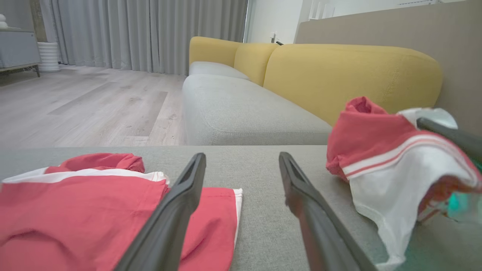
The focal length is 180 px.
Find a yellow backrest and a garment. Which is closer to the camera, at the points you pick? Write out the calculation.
Yellow backrest: at (320, 74), depth ≈ 91.4 cm
Garment: at (76, 213), depth ≈ 14.7 cm
Compare the depths: 14.7 < 91.4
Closer: garment
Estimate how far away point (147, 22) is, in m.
2.804
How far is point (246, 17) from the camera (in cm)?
311.9
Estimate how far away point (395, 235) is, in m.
0.195
